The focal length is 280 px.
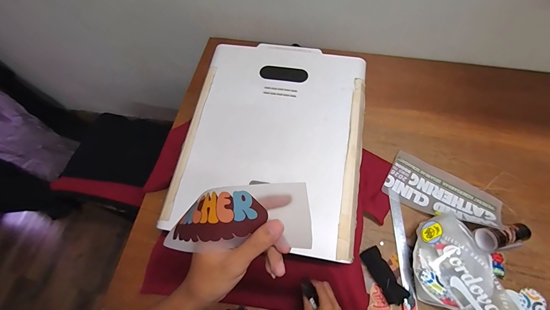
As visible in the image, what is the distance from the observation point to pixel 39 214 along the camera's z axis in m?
1.535

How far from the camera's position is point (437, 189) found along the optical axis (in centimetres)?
75.3

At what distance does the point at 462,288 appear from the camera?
2.040 ft

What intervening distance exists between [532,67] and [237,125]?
0.979 m

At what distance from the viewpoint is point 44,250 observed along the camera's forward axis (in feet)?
4.831

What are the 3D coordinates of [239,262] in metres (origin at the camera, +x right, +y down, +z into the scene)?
(-0.033, 0.102, 0.267)

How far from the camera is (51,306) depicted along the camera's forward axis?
4.508ft

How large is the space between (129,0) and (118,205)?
2.792 feet

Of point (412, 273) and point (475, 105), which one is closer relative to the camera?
point (412, 273)

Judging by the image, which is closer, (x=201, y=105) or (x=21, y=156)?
(x=201, y=105)

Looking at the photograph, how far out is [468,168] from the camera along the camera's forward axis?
0.771 meters

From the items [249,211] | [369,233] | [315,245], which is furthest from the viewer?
[369,233]

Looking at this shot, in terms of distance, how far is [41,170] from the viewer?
1.649 m

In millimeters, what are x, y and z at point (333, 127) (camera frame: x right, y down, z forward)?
(135, -63, 651)

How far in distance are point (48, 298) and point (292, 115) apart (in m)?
1.582

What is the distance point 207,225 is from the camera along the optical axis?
278 mm

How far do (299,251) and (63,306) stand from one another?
1.483 meters

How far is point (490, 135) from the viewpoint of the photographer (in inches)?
31.47

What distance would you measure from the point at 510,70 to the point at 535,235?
0.551 meters

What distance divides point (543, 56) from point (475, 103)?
0.284 meters

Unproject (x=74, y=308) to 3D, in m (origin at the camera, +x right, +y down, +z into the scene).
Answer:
(-0.984, 0.754, 1.376)

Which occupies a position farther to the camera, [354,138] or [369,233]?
[369,233]

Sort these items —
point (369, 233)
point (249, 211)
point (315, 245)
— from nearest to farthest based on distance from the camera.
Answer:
point (249, 211)
point (315, 245)
point (369, 233)
